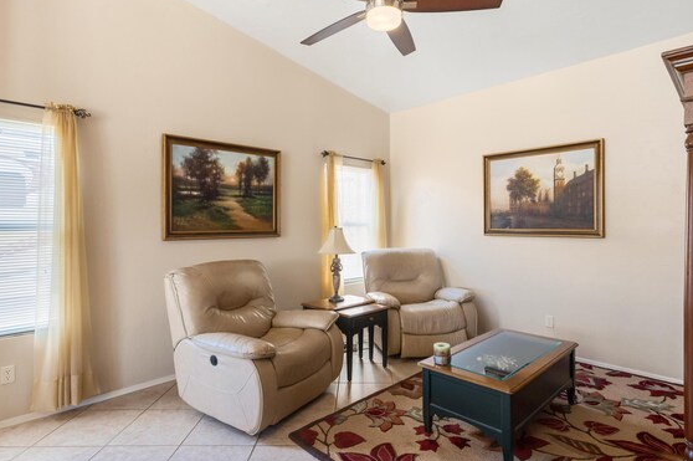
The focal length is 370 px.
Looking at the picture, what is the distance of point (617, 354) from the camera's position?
338cm

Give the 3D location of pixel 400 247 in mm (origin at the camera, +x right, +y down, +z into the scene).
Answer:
(720, 232, 4935)

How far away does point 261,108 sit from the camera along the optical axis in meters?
3.88

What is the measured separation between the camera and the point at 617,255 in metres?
3.35

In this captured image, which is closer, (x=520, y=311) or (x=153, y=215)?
(x=153, y=215)

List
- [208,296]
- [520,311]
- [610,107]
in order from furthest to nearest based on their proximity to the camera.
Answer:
1. [520,311]
2. [610,107]
3. [208,296]

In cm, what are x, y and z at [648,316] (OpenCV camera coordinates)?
(264, 75, 320)

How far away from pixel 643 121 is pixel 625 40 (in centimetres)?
70

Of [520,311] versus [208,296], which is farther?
[520,311]

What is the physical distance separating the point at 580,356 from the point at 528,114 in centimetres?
250

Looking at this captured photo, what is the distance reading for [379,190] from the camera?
4.94 metres

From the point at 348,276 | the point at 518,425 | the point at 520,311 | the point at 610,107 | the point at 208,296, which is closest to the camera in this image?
the point at 518,425

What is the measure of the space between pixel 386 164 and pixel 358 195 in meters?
0.72

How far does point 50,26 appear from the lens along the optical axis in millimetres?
2735

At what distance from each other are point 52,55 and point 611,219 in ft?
15.6

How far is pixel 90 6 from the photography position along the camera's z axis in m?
2.90

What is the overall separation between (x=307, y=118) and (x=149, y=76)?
162 centimetres

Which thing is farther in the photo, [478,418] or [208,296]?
[208,296]

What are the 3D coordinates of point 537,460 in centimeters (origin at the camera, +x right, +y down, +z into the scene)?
(108, 130, 209)

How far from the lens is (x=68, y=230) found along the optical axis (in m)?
2.69

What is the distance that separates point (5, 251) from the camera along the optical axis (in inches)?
102

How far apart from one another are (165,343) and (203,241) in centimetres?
94

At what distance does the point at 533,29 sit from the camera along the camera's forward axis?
315cm
